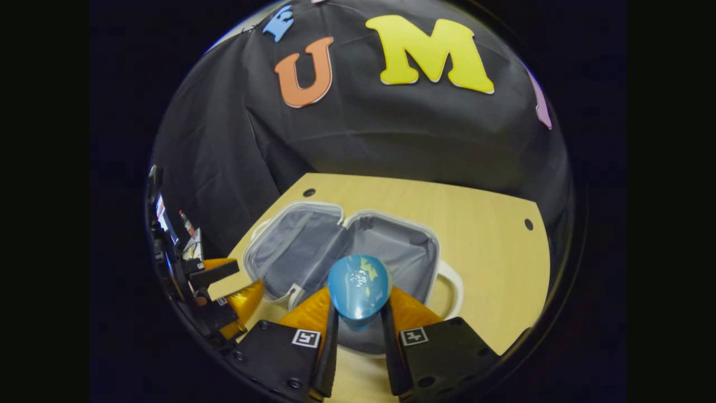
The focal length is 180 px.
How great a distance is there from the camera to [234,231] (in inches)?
33.81

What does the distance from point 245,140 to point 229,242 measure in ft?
2.12

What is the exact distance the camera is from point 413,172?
652mm

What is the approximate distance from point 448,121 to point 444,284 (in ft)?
1.72

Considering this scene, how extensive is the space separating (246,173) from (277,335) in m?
0.92

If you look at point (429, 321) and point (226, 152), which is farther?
point (226, 152)

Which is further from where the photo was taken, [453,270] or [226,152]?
[226,152]

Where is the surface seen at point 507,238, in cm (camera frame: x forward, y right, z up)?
(33.8, 37.6, -5.6)

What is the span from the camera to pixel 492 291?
265mm

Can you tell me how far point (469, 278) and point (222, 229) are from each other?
3.571 ft

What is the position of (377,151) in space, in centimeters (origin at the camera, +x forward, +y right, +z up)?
(63.8, 8.3, 27.9)

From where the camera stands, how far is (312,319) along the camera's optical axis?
3.43 inches

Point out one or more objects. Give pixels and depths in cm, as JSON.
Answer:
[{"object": "blue bottle", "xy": [358, 291], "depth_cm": 9.6}]

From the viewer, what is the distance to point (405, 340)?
2.46 inches

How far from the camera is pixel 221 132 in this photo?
0.57 meters

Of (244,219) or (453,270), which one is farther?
(244,219)

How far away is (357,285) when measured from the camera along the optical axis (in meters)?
0.10

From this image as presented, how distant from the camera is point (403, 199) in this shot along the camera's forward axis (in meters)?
0.54
